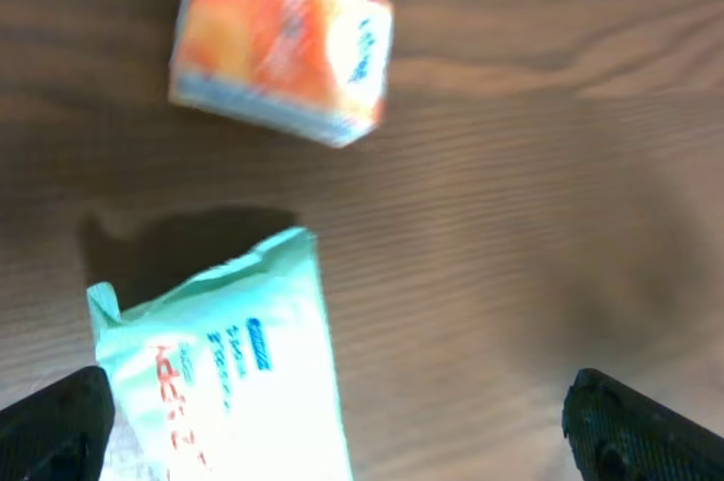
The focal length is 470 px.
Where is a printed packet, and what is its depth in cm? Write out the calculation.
Location: (282, 38)
Opposite edges: (177, 29), (385, 70)
Size in pixels = √((385 - 177)² + (70 - 29)²) = 212 px
Real size ≈ 7.3 cm
Distance = focal length · real size / size in pixels = 470 · 7.3 / 212 = 16.2 cm
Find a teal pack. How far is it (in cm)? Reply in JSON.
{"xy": [214, 354], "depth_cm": 13.7}
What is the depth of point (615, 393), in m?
0.08
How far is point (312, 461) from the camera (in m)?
0.15
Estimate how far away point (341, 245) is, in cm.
19.3
